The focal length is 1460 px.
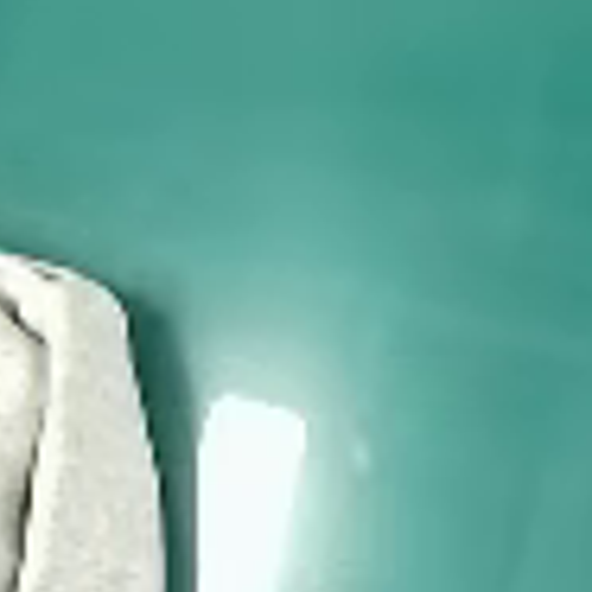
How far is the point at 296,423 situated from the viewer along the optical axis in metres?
0.53

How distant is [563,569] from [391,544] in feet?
0.19

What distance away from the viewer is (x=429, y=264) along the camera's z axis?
527mm

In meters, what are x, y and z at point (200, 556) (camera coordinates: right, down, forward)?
(-0.034, 0.094, 0.516)

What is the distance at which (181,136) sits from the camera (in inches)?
22.01

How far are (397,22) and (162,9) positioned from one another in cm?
9.2

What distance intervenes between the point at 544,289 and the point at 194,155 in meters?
0.14

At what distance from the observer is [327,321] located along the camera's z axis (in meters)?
0.53

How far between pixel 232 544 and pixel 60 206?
0.15 metres

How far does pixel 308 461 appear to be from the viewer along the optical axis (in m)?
0.52

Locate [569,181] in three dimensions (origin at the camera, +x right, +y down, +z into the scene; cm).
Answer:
(9.5, -3.9, 52.3)

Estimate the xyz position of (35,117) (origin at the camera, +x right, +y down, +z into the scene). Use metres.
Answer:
(-0.102, -0.070, 0.575)

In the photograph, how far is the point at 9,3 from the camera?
58.7cm

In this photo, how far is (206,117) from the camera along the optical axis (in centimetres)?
55.8

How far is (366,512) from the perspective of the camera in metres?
0.51

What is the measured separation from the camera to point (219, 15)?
1.856 ft

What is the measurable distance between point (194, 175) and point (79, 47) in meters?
0.07

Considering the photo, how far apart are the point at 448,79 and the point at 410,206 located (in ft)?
0.16
